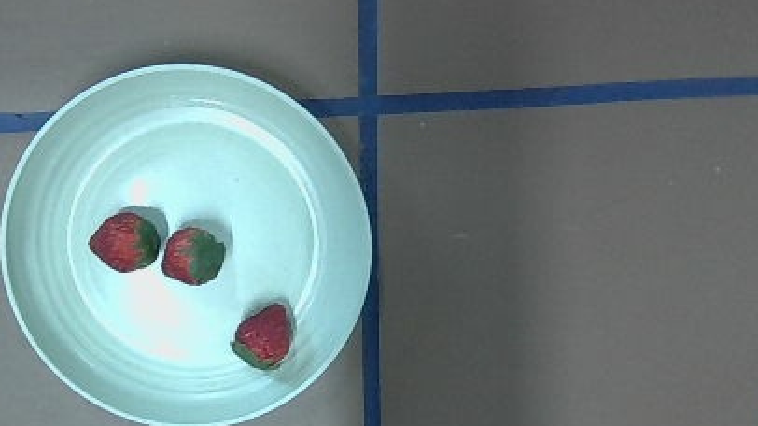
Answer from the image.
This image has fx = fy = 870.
**With col = 1 - int(2 * x / width), which index would the strawberries get, column 1 or column 0?
[A] column 1
[B] column 0**
A

**If a label said the strawberries is shorter than the plate @ (232,152), would the label be inaccurate?
[A] no
[B] yes**
A

**To slide the strawberries to the nearest side edge of the photo, which way should it move, left or right?
[A] right
[B] left**
B

**If the plate @ (232,152) and the strawberries were each packed in a box cut exactly to size, which box would the strawberries go into, the bigger box or the smaller box?
[A] the bigger box
[B] the smaller box**
B

**Viewed in portrait after a clockwise quarter-turn, does the plate @ (232,152) lie toward the bottom or top?
[A] top
[B] bottom**
A

